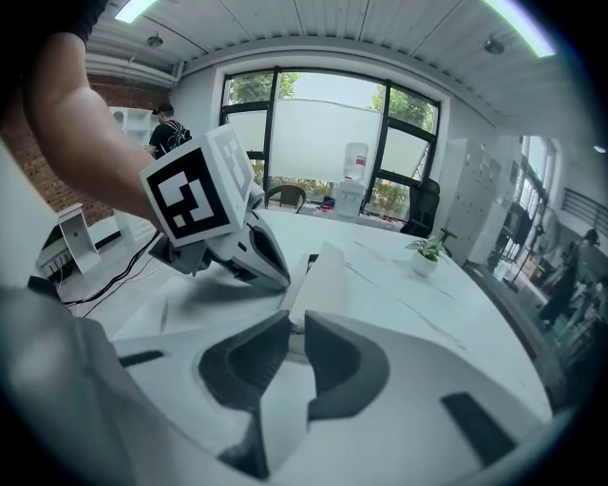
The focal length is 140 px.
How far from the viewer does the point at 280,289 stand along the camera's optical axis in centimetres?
19.2

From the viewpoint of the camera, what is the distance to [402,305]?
0.605ft

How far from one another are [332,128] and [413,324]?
2.451 m

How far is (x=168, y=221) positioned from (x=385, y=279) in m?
0.318

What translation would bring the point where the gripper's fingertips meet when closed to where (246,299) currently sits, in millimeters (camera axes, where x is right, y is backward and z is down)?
(-58, -66, 22)

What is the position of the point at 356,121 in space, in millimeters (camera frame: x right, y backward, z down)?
(882, -1653, -1787)

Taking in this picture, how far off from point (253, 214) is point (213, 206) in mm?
89

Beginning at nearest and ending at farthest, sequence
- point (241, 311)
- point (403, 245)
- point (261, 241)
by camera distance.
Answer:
point (241, 311), point (261, 241), point (403, 245)

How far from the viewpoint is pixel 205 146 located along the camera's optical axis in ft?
0.283

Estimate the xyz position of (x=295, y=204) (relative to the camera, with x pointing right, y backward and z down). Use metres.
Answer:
(-0.016, -1.951, -0.516)

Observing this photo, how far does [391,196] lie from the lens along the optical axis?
6.943ft

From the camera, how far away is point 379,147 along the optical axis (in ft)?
5.658

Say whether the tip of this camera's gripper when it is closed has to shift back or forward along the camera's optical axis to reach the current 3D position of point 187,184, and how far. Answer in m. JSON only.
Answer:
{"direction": "back", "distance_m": 0.019}

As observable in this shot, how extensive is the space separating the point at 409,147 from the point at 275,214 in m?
2.609

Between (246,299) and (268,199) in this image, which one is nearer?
(246,299)

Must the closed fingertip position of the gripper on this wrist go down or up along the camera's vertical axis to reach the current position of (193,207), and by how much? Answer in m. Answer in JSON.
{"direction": "up", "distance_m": 0.078}

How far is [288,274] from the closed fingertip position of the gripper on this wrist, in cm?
9.0

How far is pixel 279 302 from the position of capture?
0.176m

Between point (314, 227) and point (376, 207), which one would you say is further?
point (376, 207)

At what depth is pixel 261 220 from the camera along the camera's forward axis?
196mm

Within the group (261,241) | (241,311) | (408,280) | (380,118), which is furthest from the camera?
(380,118)

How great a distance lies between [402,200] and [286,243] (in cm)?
267.5

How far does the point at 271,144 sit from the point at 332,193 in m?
1.277

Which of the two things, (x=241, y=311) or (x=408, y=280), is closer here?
(x=241, y=311)

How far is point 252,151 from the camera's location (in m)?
2.111

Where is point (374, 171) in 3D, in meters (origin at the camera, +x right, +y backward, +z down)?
(1.188, -1.903, -1.077)

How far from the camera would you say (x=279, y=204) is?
6.582 ft
